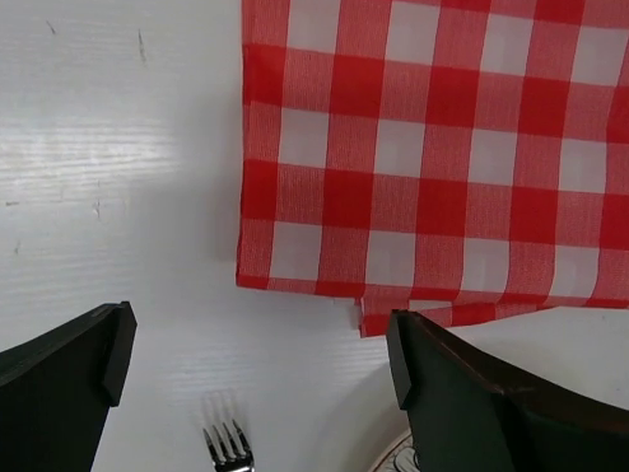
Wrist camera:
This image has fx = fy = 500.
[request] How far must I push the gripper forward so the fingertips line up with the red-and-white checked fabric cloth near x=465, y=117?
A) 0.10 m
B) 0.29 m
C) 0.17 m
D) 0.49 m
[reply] C
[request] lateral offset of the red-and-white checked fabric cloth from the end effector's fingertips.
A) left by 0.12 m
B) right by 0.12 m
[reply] B
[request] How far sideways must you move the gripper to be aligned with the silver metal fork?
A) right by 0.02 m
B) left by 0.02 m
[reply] B
